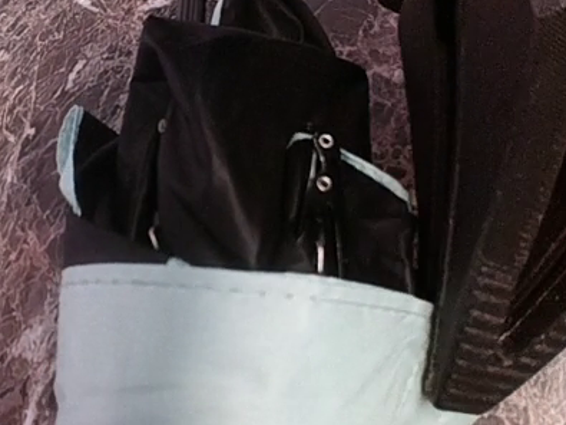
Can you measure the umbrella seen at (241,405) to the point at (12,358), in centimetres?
10.8 cm.
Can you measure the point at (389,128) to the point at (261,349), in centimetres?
9.9 cm.
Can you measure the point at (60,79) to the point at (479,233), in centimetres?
17.6 cm.
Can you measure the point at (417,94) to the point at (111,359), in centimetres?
7.2 cm.
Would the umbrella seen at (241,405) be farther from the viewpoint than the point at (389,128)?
No.
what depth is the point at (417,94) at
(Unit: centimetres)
9.2 cm.
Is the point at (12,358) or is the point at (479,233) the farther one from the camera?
The point at (12,358).
